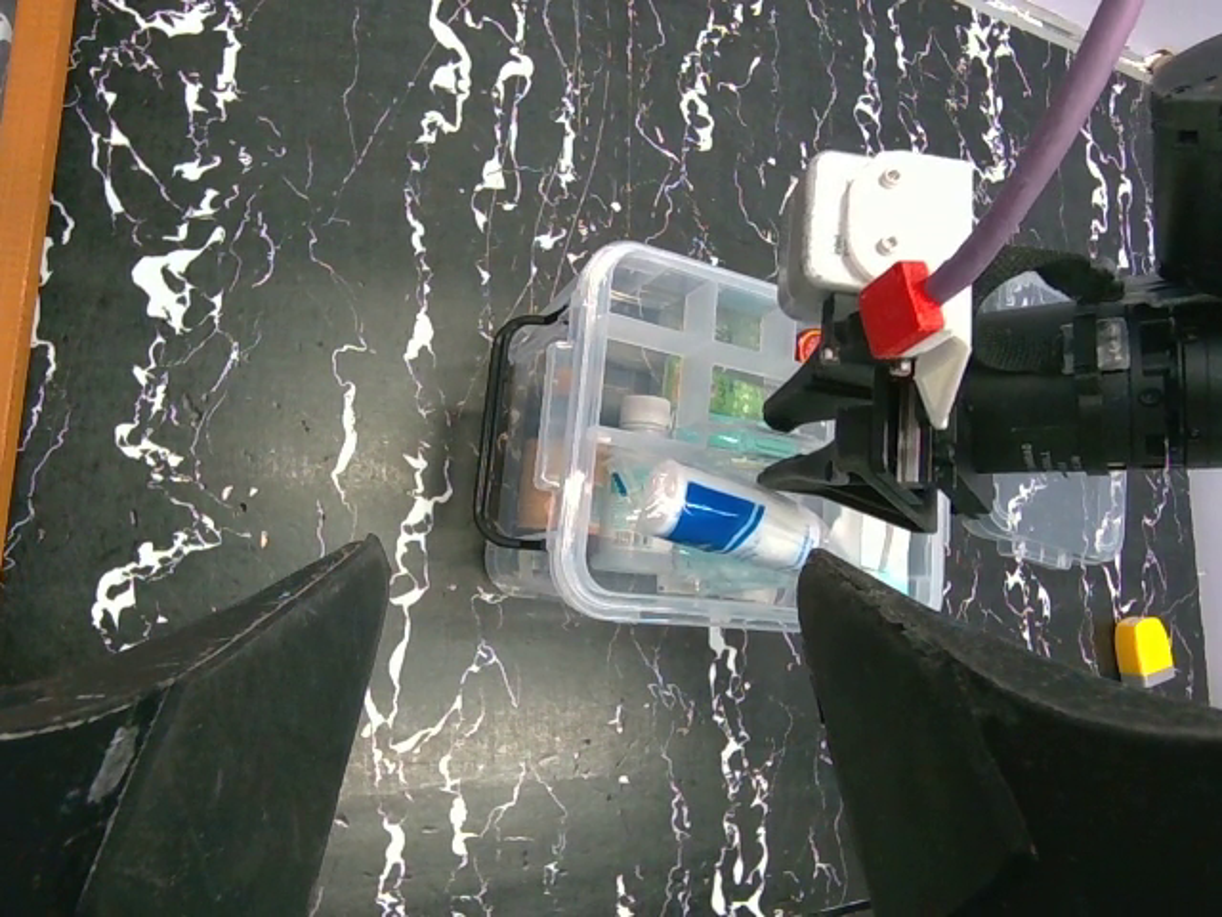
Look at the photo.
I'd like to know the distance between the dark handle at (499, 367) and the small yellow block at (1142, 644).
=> About 57.5 centimetres
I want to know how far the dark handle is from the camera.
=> About 40.9 centimetres
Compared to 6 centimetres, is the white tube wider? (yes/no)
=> No
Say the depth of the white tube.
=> About 31.5 centimetres
